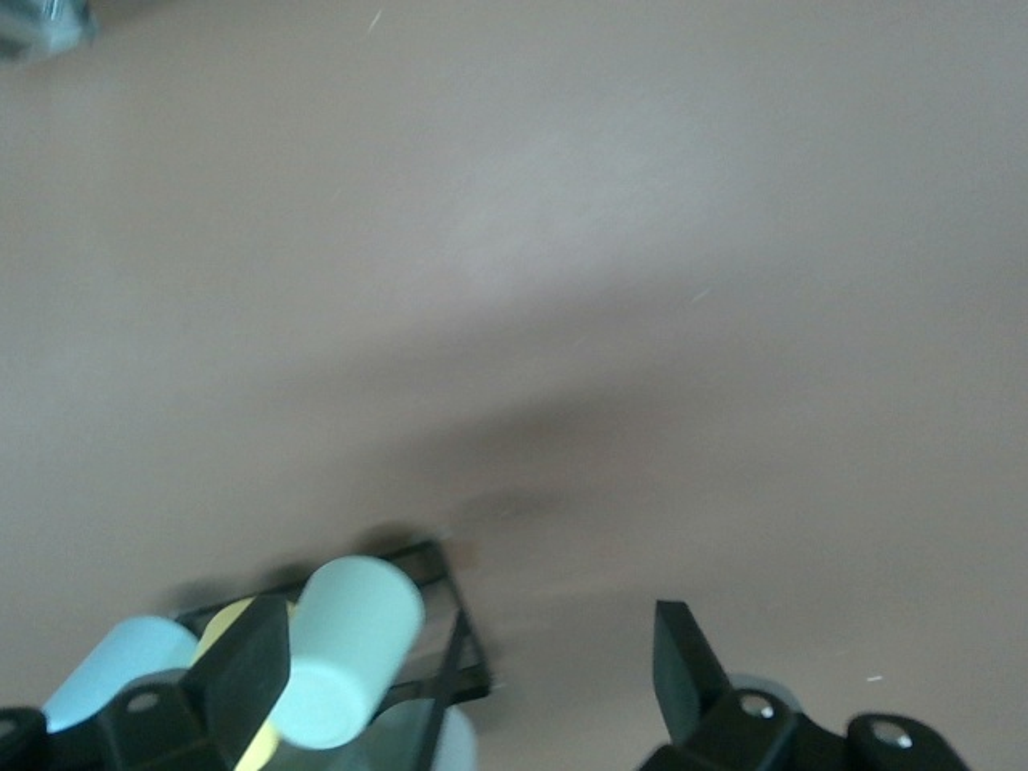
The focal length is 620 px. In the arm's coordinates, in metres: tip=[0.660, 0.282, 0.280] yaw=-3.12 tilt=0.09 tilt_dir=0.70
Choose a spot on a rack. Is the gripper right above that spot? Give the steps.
Rack: pixel (460, 643)
Where the gripper would land: (525, 405)
Offset right in the image ≈ -0.044 m
Offset up in the image ≈ -0.161 m
Image right, in the arm's axes = (cos(yaw), sin(yaw)) = (cos(-3.12), sin(-3.12)) = (-1.000, -0.022)
Image up, in the arm's axes = (-sin(yaw), cos(yaw)) = (0.022, -1.000)
Move = offset right · image right + offset up · image up = -0.044 · (-1.000, -0.022) + (-0.161) · (0.022, -1.000) = (0.040, 0.162) m
Goal = tip + move = (0.660, 0.282) + (0.040, 0.162) = (0.700, 0.444) m
Distance to move = √(0.040² + 0.162²) = 0.167 m
Lined up (within 0.02 m)? 0.167 ≥ 0.02, so no
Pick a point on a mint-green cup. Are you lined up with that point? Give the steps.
Mint-green cup: pixel (350, 649)
Where the gripper would land: (525, 405)
Offset right in the image ≈ -0.085 m
Offset up in the image ≈ -0.102 m
Image right, in the arm's axes = (cos(yaw), sin(yaw)) = (cos(-3.12), sin(-3.12)) = (-1.000, -0.022)
Image up, in the arm's axes = (-sin(yaw), cos(yaw)) = (0.022, -1.000)
Move = offset right · image right + offset up · image up = -0.085 · (-1.000, -0.022) + (-0.102) · (0.022, -1.000) = (0.083, 0.104) m
Goal = tip + move = (0.660, 0.282) + (0.083, 0.104) = (0.743, 0.386) m
Distance to move = √(0.083² + 0.104²) = 0.133 m
Lined up (within 0.02 m)? 0.133 ≥ 0.02, so no
